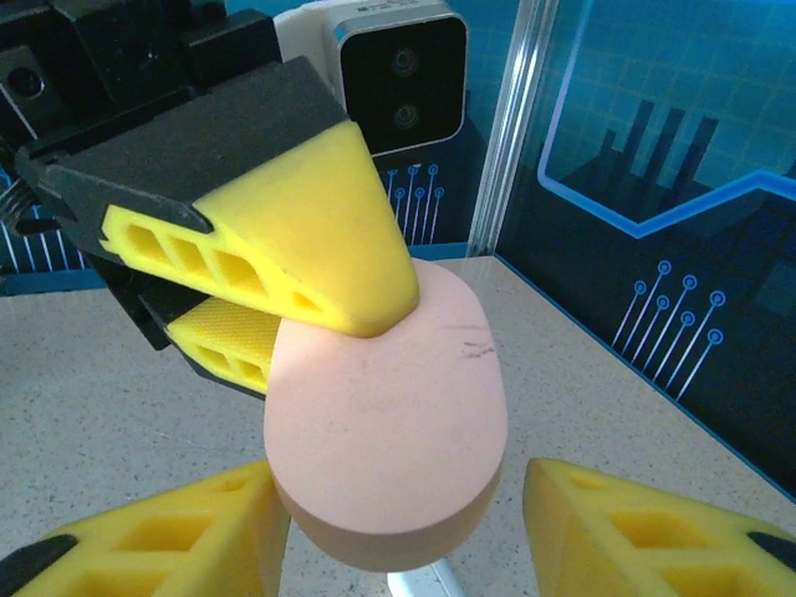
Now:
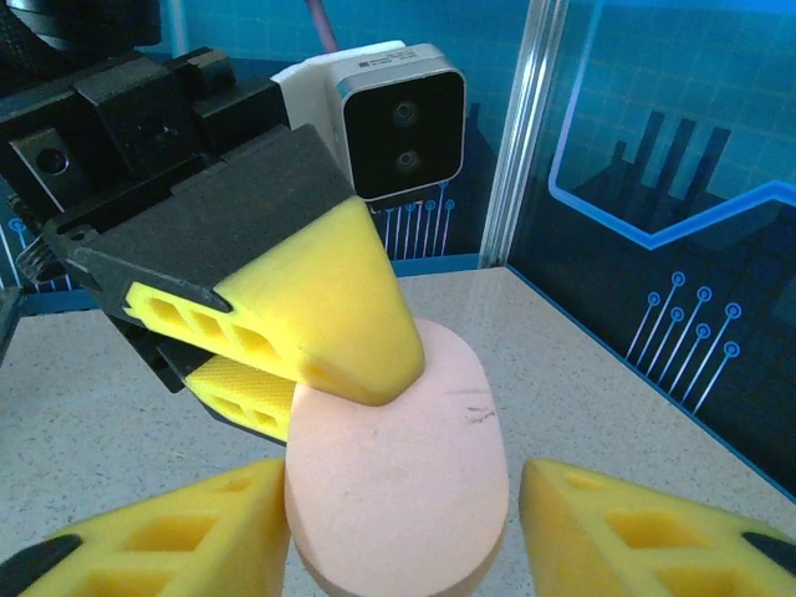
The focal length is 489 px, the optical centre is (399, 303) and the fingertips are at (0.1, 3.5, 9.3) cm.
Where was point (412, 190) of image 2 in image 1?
[410, 148]
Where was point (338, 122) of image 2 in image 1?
[335, 70]
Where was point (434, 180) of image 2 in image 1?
[434, 139]
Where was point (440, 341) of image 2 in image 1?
[436, 278]
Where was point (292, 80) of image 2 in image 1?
[287, 24]
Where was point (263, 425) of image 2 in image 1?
[248, 379]
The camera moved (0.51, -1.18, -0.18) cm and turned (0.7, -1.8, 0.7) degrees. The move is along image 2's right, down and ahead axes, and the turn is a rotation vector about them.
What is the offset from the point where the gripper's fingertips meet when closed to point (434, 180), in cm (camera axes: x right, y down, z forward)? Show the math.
In image 1: (434, 139)
Lens distortion: small
Corrected for the turn = (434, 139) rotated by (-0.7, 1.8, -0.7) degrees = (447, 145)
Shift in y = 145 − 180 = -35 px
Pixels from centre = 145 − 303 = -158 px
Depth = (focal length × move down − pixels from centre × move ahead) / shift = (489 × (-1.18) − (-158) × (-0.18)) / (-35) = (-577.02 − 28.44) / (-35) = -605.46 / (-35) = 17.3 cm
Right of the camera = (x − centre x) × depth / focal length = (434 − 399) × 17.3 / 489 = 1.2 cm
Down from the camera = (y − centre y) × depth / focal length = (180 − 303) × 17.3 / 489 = -4.4 cm
Offset = (right, down, depth) − fingertips = (1.2, -4.4, 17.3) − (0.1, 3.5, 9.3) = (1.1, -7.9, 8.0) cm
Between the fingers? no
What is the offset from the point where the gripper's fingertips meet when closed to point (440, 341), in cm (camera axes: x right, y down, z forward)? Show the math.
In image 1: (436, 278)
Lens distortion: small
Corrected for the turn = (436, 278) rotated by (-0.7, 1.8, -0.7) degrees = (451, 283)
Shift in y = 283 − 341 = -58 px
Pixels from centre = 283 − 303 = -20 px
Depth = (focal length × move down − pixels from centre × move ahead) / shift = (489 × (-1.18) − (-20) × (-0.18)) / (-58) = (-577.02 − 3.6) / (-58) = -580.62 / (-58) = 10.0 cm
Right of the camera = (x − centre x) × depth / focal length = (440 − 399) × 10.0 / 489 = 0.8 cm
Down from the camera = (y − centre y) × depth / focal length = (341 − 303) × 10.0 / 489 = 0.8 cm
Offset = (right, down, depth) − fingertips = (0.8, 0.8, 10.0) − (0.1, 3.5, 9.3) = (0.7, -2.7, 0.7) cm
Between the fingers? no
